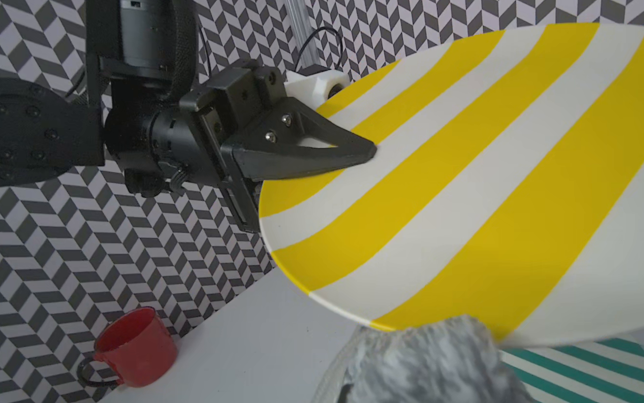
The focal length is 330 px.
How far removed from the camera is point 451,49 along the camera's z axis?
226 mm

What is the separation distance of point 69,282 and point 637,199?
699 millimetres

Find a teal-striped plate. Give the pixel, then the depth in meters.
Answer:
[607,386], 0.278 meters

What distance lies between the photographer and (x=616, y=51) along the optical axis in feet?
0.508

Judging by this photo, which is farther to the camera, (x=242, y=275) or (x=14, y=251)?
(x=242, y=275)

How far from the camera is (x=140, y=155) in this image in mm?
240

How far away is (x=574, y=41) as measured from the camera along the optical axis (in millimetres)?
175

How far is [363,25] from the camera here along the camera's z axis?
2.010ft

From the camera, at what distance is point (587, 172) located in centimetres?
11.9

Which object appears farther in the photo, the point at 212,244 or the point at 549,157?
the point at 212,244

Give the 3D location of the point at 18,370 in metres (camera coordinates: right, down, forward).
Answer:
(-0.456, 0.237, 0.521)

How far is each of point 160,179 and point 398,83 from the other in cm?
18.7

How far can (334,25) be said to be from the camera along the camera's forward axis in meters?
0.662

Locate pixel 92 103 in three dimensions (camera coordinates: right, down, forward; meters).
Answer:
(-0.147, -0.059, 0.221)

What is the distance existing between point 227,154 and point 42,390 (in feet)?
1.971

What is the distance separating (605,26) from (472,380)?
205 mm

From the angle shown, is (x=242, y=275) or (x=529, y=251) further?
(x=242, y=275)

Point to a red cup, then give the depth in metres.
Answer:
[137,350], 0.515 metres

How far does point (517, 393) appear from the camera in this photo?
6.6 cm

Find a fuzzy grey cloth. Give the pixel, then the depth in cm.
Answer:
[426, 372], 6.5 cm
